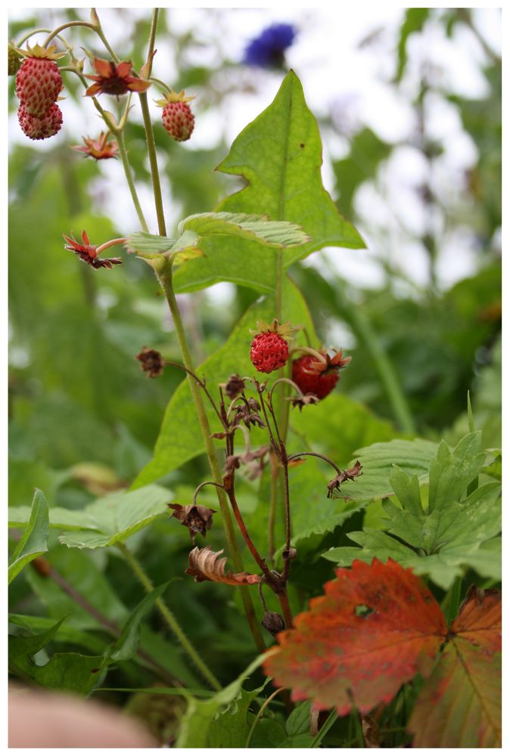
> Determine the length of the red strawberry seen at (38, 81).
1.4 centimetres
> What gripper opening do I need for the red strawberry seen at (38, 81)?
0.9 centimetres
> For the log: distance between the hairy stem seen at (208, 447) and the brown spotted leaf seen at (359, 639)?
1: 5.3 centimetres
2: 7.5 centimetres
1: 5.3 centimetres
